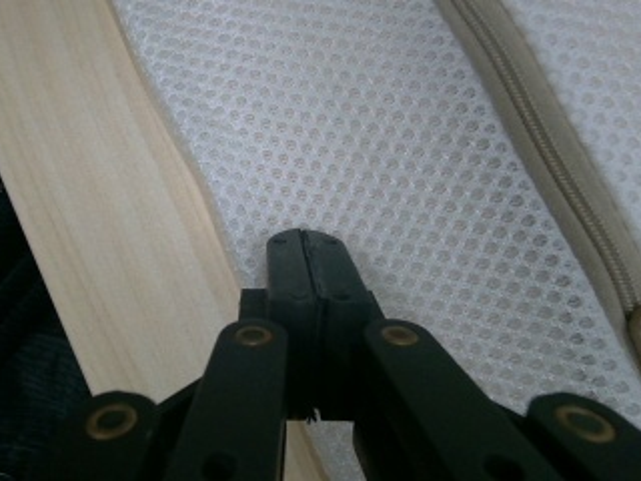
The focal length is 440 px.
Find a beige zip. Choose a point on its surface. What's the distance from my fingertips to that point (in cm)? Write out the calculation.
Where the fingertips would meet: at (297, 273), depth ~ 11.2 cm
Beige zip: at (541, 129), depth ~ 10.4 cm
Ahead = object depth - fingertip depth = 10.4 - 11.2 = -0.8 cm
Right of the fingertips ~ 5.8 cm
Down from the fingertips ~ -3.5 cm
Total distance = sqrt(ahead**2 + right**2 + down**2) = sqrt((-0.8)**2 + 5.8**2 + (-3.5)**2) = 6.8 cm
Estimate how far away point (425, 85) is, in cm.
11.1
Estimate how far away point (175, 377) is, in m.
0.120
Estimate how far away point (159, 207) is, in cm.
12.1
